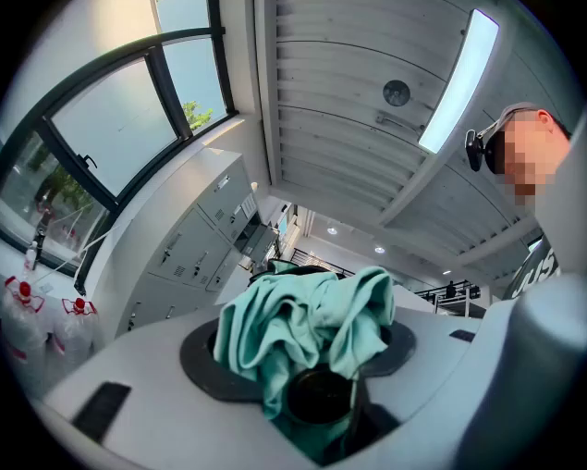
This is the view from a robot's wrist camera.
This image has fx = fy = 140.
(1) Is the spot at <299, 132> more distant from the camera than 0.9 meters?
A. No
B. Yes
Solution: B.
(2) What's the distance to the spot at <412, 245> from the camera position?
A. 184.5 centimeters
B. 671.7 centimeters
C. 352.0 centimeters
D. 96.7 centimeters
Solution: A.
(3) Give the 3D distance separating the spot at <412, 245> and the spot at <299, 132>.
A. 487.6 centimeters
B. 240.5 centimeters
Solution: B.
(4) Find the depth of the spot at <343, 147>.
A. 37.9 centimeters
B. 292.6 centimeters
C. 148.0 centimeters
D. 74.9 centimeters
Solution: C.
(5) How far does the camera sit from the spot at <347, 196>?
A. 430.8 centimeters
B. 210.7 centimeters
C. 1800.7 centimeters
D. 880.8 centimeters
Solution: B.
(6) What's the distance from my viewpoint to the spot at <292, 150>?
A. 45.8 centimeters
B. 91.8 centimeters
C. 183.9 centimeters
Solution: C.
